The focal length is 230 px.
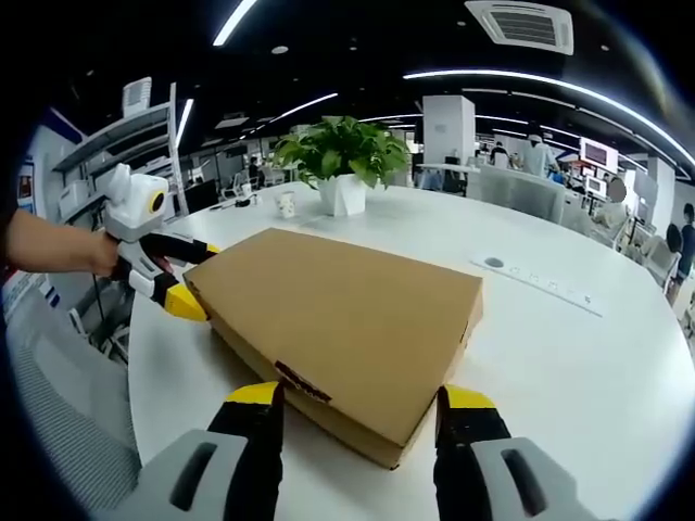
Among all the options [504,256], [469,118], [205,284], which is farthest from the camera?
[469,118]

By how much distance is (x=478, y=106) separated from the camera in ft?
13.817

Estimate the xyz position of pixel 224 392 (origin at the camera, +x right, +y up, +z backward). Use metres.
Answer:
(-0.137, -0.117, -0.186)

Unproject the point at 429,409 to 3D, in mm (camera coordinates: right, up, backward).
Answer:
(32, -58, -86)

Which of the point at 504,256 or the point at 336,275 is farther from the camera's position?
the point at 504,256

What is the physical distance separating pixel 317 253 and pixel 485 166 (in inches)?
41.96

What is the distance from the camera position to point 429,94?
13.297 ft

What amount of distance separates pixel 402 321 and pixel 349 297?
42mm

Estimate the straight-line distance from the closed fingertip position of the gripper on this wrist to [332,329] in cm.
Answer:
3.6

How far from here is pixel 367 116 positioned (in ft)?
17.286

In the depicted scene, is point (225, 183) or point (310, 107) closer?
point (310, 107)

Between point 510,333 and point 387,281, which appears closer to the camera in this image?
point 387,281

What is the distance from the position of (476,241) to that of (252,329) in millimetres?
496

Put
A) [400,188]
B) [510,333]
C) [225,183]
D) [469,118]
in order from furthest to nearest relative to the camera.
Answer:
[225,183] → [469,118] → [400,188] → [510,333]

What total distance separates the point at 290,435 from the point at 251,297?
0.121m

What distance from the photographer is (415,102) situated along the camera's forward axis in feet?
15.099

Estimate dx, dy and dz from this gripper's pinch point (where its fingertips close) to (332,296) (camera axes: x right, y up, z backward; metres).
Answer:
(-0.028, 0.042, -0.033)

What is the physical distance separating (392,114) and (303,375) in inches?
267.78

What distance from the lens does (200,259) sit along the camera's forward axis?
257mm

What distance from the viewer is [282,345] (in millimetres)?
124

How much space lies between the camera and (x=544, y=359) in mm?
187

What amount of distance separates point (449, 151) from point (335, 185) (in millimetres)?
5297

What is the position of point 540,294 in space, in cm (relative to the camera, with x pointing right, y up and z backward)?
(30.1, -2.7, -28.9)

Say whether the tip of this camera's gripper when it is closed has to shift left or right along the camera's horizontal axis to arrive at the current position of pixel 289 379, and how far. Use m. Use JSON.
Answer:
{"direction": "left", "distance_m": 0.047}

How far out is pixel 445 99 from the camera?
12.763 feet

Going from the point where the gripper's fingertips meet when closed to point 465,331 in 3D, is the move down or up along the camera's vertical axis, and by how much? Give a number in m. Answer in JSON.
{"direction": "up", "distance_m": 0.024}

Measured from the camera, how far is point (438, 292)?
154 mm
